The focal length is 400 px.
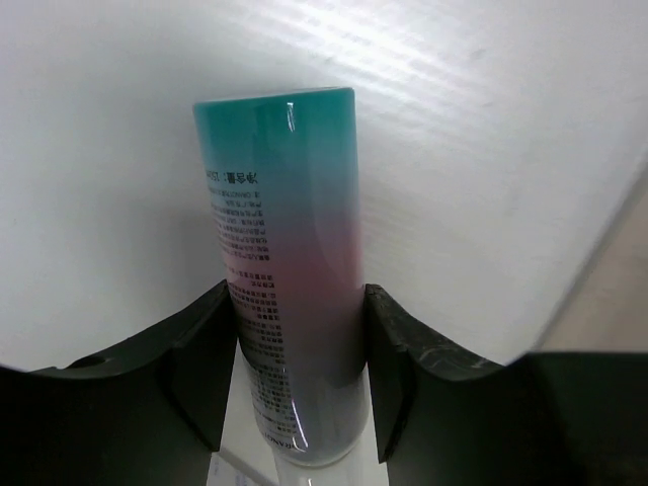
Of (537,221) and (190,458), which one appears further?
(537,221)

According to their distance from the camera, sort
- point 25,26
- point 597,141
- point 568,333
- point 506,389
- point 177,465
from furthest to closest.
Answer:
1. point 568,333
2. point 597,141
3. point 25,26
4. point 177,465
5. point 506,389

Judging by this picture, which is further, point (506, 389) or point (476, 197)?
point (476, 197)

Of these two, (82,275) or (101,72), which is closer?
(101,72)

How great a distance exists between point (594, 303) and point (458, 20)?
145mm

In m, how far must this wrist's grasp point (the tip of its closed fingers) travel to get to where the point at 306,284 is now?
0.04

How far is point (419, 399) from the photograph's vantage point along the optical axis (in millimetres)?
60

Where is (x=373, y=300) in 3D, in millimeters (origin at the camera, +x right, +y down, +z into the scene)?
(17, 16, 121)

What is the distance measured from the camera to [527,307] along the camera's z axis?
0.619 feet

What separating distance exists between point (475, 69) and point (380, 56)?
0.04m

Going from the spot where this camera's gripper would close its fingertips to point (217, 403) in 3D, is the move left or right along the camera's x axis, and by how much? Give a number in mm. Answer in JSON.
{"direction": "left", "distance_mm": 22}

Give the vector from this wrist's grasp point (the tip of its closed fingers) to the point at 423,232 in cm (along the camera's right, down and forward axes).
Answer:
(5.1, -2.3, 2.2)

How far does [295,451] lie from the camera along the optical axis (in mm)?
138

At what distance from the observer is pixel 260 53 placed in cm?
14.2

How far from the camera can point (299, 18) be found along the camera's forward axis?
0.453ft

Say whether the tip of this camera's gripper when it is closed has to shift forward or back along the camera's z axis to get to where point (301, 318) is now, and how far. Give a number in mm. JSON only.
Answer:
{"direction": "back", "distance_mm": 35}

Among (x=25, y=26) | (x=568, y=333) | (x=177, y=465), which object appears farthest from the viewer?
(x=568, y=333)

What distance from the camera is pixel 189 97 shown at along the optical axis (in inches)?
5.73

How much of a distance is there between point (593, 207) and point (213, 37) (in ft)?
0.56

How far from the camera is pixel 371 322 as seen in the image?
118mm

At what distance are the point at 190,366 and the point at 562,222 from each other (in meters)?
0.17

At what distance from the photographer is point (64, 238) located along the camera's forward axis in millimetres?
163

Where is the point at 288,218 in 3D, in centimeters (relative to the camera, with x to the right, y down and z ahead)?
(-0.7, -0.7, 10.2)

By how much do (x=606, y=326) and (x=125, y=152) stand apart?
235mm

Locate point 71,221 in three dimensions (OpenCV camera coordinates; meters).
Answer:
(-0.100, -0.010, 0.160)

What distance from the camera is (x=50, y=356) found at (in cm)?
18.3

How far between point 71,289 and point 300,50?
13.8cm
